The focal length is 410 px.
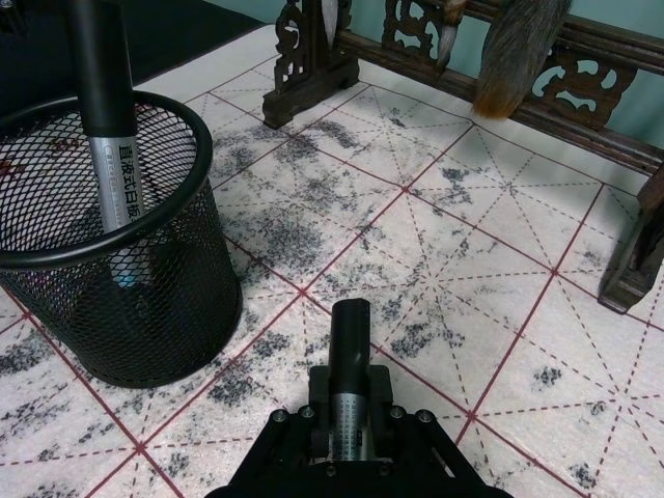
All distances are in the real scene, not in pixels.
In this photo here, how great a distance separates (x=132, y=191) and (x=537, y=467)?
194 millimetres

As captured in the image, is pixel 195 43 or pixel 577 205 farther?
pixel 195 43

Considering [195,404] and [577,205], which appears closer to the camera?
[195,404]

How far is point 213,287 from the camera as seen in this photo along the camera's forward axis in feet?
0.56

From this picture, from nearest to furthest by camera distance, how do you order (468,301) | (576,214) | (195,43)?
(468,301) → (576,214) → (195,43)

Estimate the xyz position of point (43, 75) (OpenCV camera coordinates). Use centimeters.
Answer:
(-24.8, -15.1, 35.0)

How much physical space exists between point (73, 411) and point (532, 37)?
0.26m

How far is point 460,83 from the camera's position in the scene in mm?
242

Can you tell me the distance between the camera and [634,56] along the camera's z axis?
181mm

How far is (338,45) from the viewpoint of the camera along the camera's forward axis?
27.9 centimetres

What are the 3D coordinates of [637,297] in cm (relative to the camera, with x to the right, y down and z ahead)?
(15.1, 2.4, 19.8)

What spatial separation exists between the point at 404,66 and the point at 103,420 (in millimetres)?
252

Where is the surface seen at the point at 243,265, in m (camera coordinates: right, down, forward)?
(-0.048, 0.009, 0.225)

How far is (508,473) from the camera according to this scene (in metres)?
0.16

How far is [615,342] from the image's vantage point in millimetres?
197

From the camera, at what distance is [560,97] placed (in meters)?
0.21

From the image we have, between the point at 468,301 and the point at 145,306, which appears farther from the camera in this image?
the point at 468,301

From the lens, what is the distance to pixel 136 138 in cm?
15.9

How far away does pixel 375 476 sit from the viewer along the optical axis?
0.10 metres

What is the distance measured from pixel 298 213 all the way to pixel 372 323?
0.09 metres

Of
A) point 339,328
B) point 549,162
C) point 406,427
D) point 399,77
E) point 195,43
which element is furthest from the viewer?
point 195,43

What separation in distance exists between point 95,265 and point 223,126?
8.45 inches

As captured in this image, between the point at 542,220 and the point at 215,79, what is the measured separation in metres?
0.28
